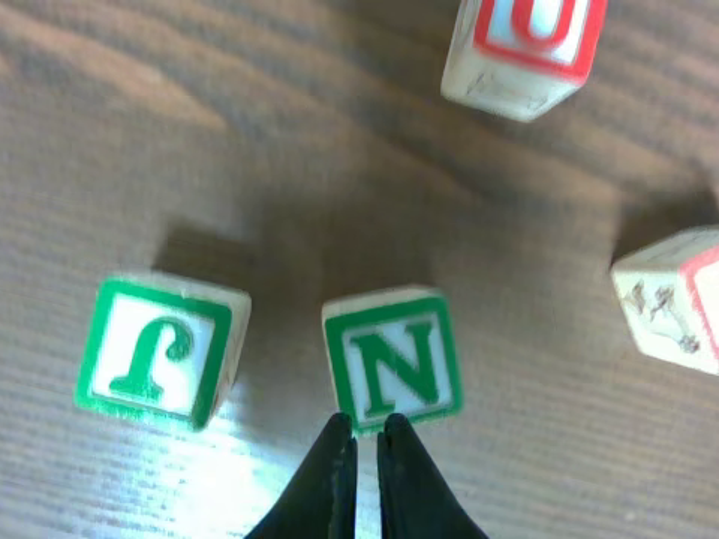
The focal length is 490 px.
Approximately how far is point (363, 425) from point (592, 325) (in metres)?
0.08

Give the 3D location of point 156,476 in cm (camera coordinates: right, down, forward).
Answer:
(-5.8, 5.9, 13.8)

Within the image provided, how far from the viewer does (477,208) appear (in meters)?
0.14

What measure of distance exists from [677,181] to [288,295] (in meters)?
0.12

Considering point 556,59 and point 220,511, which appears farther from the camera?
point 220,511

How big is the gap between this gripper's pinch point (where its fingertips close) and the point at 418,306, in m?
0.03

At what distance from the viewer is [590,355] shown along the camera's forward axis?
5.81 inches

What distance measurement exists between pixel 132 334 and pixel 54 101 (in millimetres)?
76

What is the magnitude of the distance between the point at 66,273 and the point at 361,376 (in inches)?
3.50

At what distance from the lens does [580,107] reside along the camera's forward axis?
147 mm

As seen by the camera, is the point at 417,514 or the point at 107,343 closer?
the point at 417,514

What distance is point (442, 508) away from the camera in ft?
0.21

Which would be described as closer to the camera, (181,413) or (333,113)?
(181,413)

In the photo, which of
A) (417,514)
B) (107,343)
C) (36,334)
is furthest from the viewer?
(36,334)

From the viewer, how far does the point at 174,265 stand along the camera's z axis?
5.42 inches

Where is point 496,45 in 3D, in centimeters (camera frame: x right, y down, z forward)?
(3.2, -5.3, 11.4)

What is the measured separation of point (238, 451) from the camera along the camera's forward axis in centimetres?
13.9

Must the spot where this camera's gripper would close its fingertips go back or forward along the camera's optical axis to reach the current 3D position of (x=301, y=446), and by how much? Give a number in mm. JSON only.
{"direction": "forward", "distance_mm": 46}

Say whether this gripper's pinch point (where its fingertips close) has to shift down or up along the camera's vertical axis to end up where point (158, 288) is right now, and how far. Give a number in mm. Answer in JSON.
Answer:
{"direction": "up", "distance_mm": 30}

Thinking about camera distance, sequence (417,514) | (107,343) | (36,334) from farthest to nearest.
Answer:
(36,334) → (107,343) → (417,514)

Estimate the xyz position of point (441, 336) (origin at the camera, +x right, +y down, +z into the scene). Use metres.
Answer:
(0.019, 0.015, 0.112)

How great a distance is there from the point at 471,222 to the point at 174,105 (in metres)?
0.09

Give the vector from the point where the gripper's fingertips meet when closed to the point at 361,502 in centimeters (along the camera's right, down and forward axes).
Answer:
(0.1, 3.4, 4.7)

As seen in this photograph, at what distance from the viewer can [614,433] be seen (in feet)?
0.49

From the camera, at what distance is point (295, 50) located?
0.14m

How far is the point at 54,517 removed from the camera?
13.5 cm

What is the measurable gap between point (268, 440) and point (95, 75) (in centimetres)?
11.4
